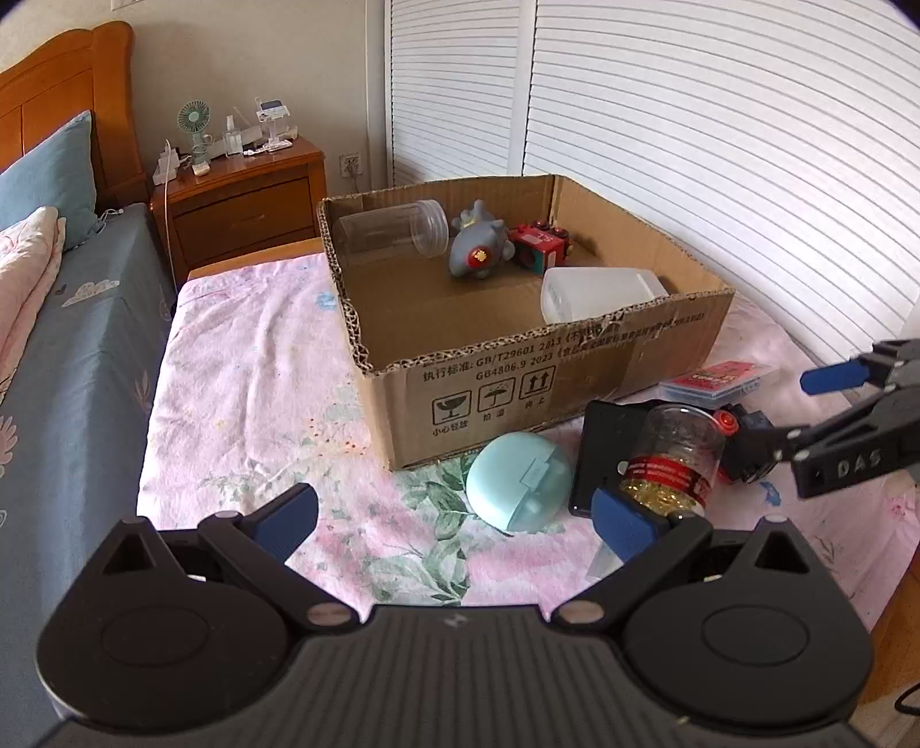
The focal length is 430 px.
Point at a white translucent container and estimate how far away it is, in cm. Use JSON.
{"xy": [573, 294], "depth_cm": 26.5}
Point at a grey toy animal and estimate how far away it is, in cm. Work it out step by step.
Pixel: (480, 245)
Edges: (448, 262), (503, 221)
Apparent span = sqrt((503 - 448)**2 + (262 - 221)**2) = 69 px
Physical span ~ 5.5 cm
Depth = focal length * physical span / apparent span = 430 * 5.5 / 69 = 34.3 cm
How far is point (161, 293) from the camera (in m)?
0.825
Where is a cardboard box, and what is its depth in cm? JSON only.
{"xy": [458, 362], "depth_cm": 18.9}
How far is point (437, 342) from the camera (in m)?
0.284
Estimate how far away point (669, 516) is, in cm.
9.8
